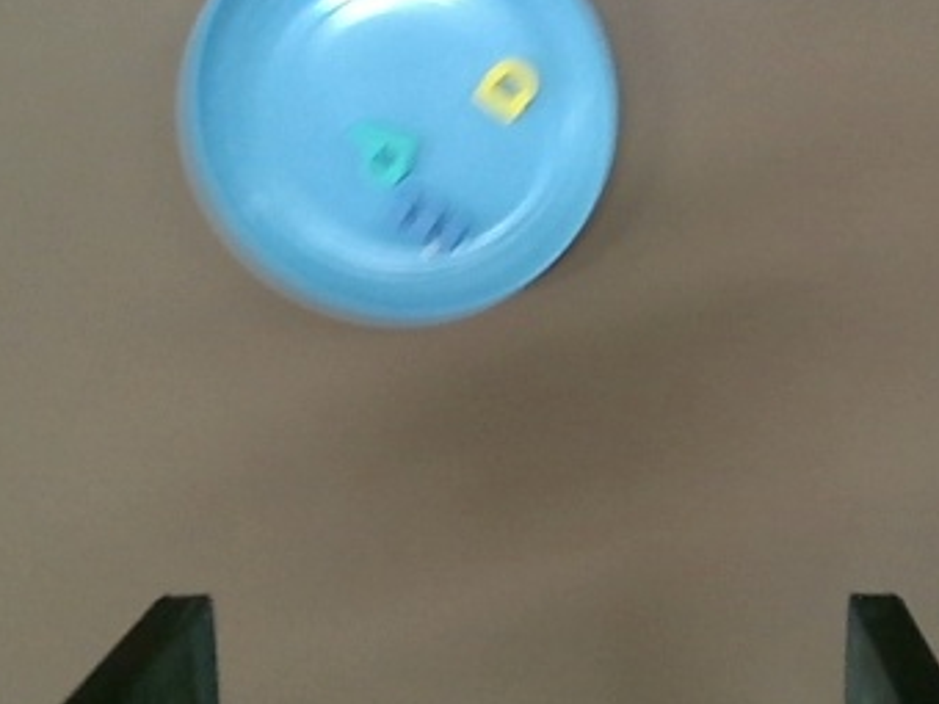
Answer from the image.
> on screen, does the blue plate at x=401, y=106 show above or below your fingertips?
Above.
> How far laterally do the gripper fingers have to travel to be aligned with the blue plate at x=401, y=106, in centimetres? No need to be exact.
9 centimetres left.
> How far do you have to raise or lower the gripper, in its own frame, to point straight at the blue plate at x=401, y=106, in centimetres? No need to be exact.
8 centimetres up.
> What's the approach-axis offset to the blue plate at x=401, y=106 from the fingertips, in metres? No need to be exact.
0.36 metres.
